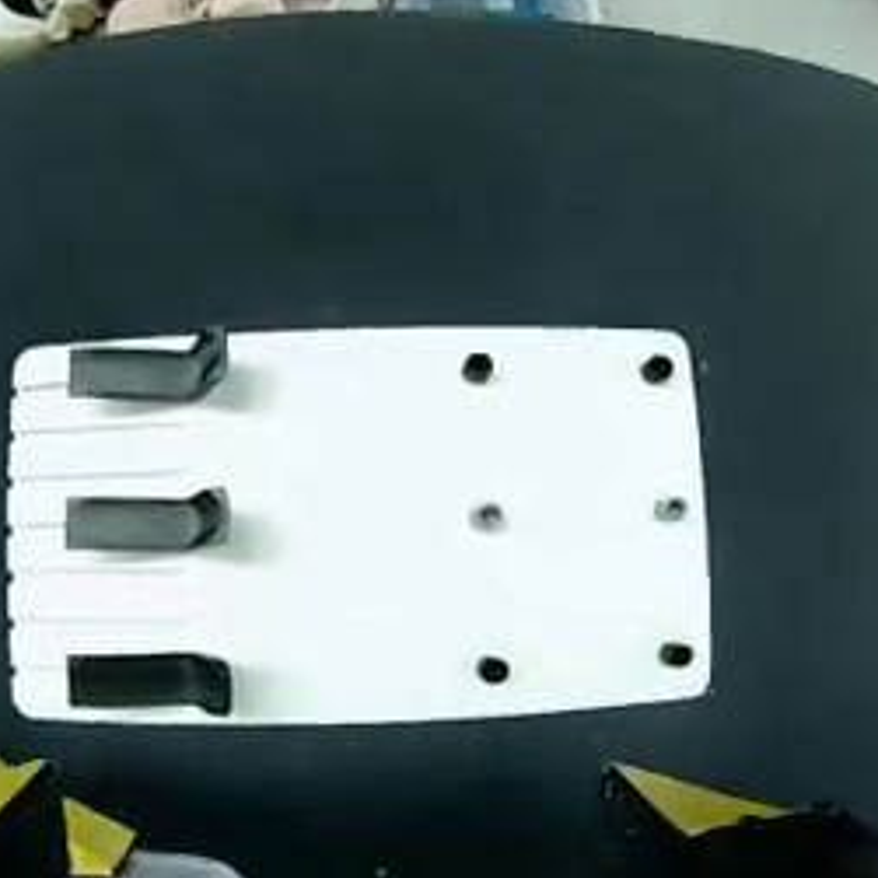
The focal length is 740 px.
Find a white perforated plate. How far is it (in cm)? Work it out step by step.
Position in the image: (362, 589)
Opposite edges: (360, 330), (360, 722)
Size in the image = 722 - 330 = 392 px
True size ≈ 16.0 cm
Distance from the camera = focal length × true size / size in the image = 740 × 16.0 / 392 = 30.2 cm
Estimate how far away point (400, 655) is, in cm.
28.8
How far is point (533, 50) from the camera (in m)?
0.33
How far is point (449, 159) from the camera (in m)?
0.32
